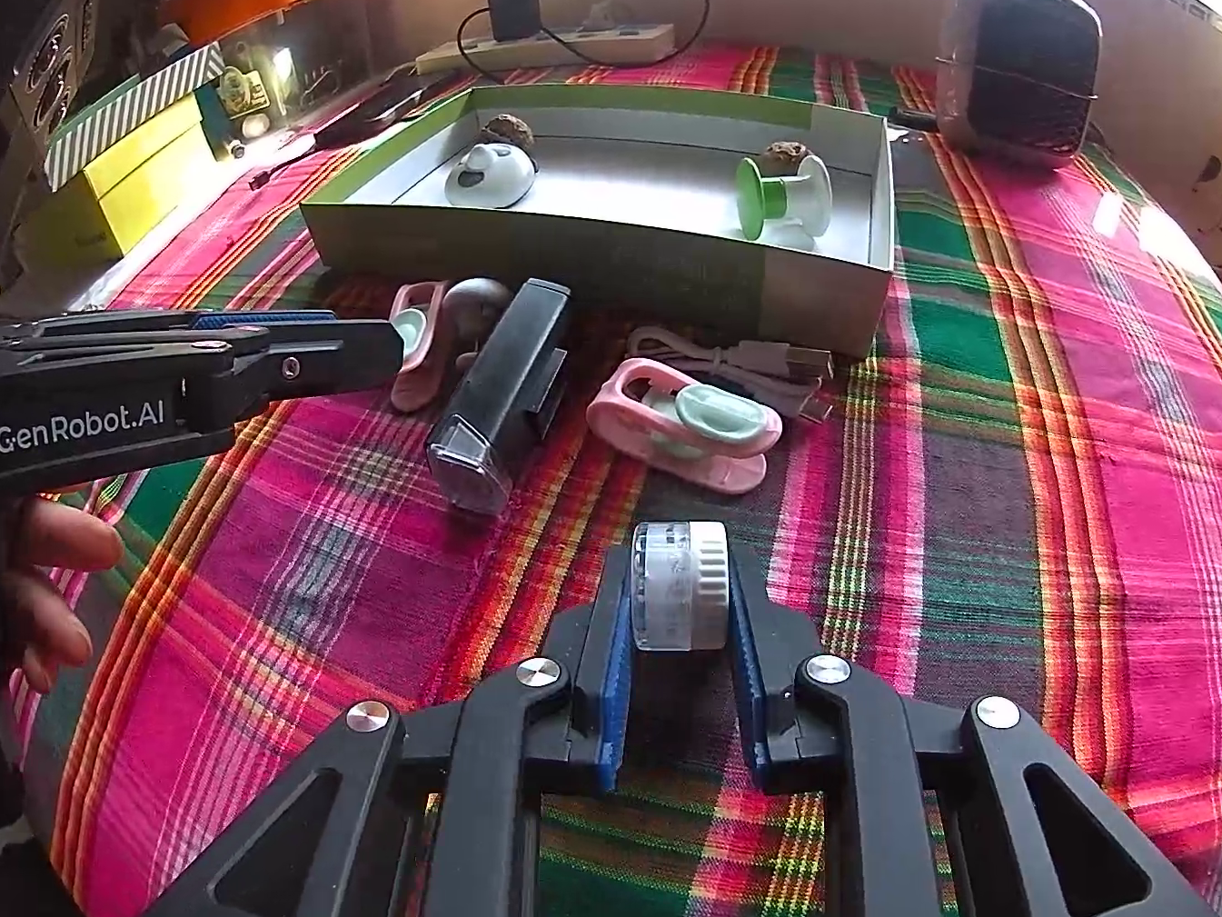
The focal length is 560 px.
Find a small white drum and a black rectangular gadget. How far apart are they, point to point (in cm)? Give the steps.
Small white drum: at (680, 584), depth ~ 10.3 cm
Black rectangular gadget: at (506, 396), depth ~ 13.4 cm
Gap across the image ~ 5.7 cm
Depth gap = 13.4 - 10.3 = 3.1 cm
Distance = sqrt(gap across the image**2 + depth gap**2) = sqrt(5.7**2 + 3.1**2) = 6.5 cm
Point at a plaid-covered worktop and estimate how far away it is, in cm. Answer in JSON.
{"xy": [1087, 542], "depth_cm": 12.8}
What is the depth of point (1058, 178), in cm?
29.7
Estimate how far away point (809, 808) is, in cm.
9.4
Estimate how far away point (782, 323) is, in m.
0.172
